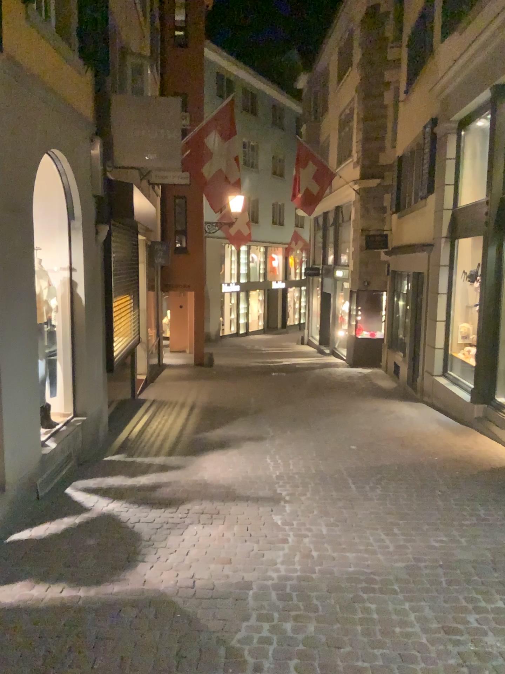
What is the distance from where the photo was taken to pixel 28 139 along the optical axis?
4.29m

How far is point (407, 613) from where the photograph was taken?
296cm

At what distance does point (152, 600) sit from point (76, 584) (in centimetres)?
47

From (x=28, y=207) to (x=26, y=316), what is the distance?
2.63 ft

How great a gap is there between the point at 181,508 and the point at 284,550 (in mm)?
1030

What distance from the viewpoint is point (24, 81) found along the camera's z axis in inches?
168

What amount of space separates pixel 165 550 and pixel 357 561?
1230 millimetres

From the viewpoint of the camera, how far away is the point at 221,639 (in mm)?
2672

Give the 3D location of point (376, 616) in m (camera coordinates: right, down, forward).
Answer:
(0.65, 1.49, 2.93)

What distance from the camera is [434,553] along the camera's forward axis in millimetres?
3721

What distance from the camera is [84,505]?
14.3 feet

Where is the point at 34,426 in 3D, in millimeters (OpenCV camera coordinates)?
(-1664, 741, 4297)

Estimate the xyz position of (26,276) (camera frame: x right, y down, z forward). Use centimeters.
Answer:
(-168, -40, 419)

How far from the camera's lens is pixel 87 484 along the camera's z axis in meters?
4.82

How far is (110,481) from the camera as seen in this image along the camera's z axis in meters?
4.91

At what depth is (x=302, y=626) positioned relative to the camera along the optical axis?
2803mm
